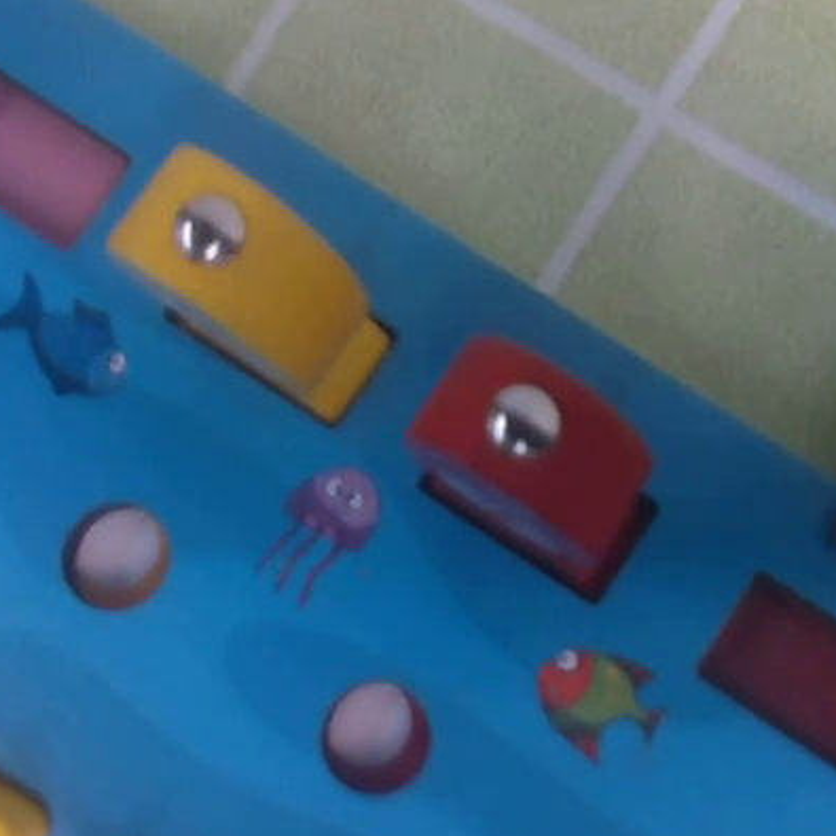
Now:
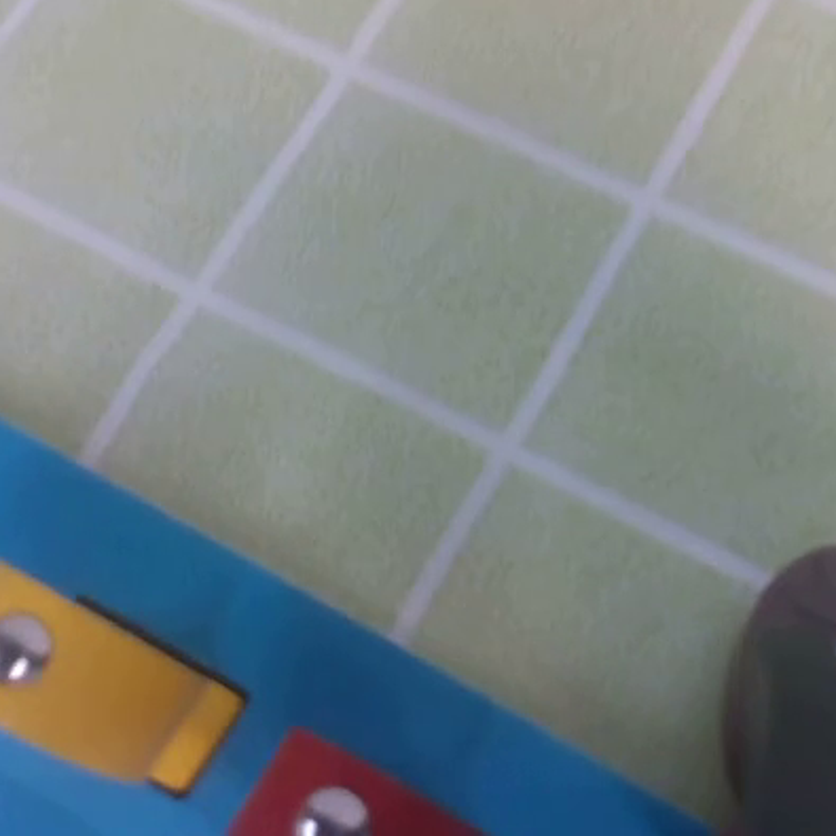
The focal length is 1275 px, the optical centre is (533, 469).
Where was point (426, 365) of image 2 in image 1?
[580, 17]
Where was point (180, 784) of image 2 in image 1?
[332, 414]
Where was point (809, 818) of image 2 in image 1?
on the gripper
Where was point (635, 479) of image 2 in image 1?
[791, 150]
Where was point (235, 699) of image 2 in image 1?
[384, 339]
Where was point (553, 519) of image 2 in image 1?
[703, 186]
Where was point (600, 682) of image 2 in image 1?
[741, 349]
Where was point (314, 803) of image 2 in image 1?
[504, 399]
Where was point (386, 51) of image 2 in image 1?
out of view
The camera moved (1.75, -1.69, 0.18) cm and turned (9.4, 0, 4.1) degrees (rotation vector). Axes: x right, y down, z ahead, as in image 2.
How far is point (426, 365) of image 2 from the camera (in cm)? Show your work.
Match in image 1: (580, 17)
Lens distortion: small
Corrected for the turn = (580, 17) rotated by (-9.4, 0, -4.1) degrees = (554, 239)
Parallax in x = 554 − 426 = 128 px
Pixels from centre = 554 − 533 = 21 px
Depth = (focal length × move right − pixels from centre × move ahead) / parallax = (1275 × 1.75 − 21 × 0.18) / 128 = (2231.25 − 3.78) / 128 = 2227.47 / 128 = 17.4 cm
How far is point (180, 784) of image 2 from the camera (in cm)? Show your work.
Match in image 1: (332, 414)
Lens distortion: small
Corrected for the turn = (332, 414) rotated by (-9.4, 0, -4.1) degrees = (335, 638)
Parallax in x = 335 − 180 = 155 px
Pixels from centre = 335 − 533 = -198 px
Depth = (focal length × move right − pixels from centre × move ahead) / parallax = (1275 × 1.75 − (-198) × 0.18) / 155 = (2231.25 − (-35.64)) / 155 = 2266.89 / 155 = 14.6 cm
